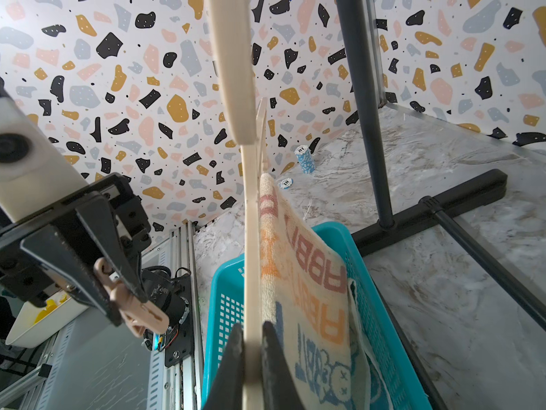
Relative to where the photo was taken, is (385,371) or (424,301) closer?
(385,371)

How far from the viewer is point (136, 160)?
2.044 ft

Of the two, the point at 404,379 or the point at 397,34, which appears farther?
the point at 397,34

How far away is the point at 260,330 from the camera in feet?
0.27

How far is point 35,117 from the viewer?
49.7 cm

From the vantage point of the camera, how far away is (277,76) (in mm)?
638

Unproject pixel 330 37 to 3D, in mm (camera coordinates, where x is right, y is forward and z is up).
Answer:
(152, 629, 420)

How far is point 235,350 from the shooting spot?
0.251ft

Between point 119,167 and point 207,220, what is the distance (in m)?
0.31

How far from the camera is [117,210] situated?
0.19 metres

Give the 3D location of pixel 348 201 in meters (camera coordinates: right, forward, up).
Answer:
(0.173, 0.550, 0.008)

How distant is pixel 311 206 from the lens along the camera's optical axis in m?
0.59

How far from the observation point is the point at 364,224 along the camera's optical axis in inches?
19.44

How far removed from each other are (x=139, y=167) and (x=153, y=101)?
0.18m

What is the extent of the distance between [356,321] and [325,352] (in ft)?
0.42

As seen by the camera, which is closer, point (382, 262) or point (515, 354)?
point (515, 354)

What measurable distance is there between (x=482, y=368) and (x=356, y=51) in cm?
38.0
